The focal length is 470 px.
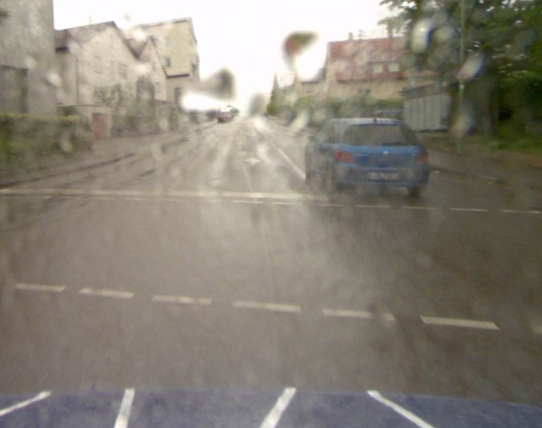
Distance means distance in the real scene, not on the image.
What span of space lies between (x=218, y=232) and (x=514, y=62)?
46.2 feet

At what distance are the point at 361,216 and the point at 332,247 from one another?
1.93 m

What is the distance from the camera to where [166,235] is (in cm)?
684

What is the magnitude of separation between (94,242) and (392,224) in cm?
452

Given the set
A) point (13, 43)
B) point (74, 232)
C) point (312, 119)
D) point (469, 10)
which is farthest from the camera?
point (312, 119)

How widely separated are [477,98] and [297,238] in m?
18.5

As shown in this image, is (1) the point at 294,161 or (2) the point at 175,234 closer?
(2) the point at 175,234

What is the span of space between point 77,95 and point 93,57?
378cm

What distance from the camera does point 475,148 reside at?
17.0 meters

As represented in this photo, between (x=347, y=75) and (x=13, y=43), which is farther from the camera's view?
(x=347, y=75)

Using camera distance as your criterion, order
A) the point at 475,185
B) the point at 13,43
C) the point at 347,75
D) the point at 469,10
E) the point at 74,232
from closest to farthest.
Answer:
the point at 74,232 < the point at 475,185 < the point at 469,10 < the point at 13,43 < the point at 347,75

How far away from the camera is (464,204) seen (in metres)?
9.87

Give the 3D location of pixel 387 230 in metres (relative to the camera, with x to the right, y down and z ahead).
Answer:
(1.52, 0.21, 7.73)

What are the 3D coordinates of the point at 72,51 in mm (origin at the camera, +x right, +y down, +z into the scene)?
(-16949, -13846, 36897)

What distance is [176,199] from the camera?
31.5ft

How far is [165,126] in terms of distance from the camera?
1517 inches

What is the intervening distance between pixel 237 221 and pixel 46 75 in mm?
28018

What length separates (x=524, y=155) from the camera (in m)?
14.6

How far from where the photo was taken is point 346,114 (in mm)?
36889

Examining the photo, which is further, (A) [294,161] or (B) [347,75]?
(B) [347,75]

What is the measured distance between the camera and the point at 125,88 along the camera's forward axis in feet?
145

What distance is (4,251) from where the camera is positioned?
570cm

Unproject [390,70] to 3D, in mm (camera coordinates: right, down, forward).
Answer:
(12372, -16026, 57029)
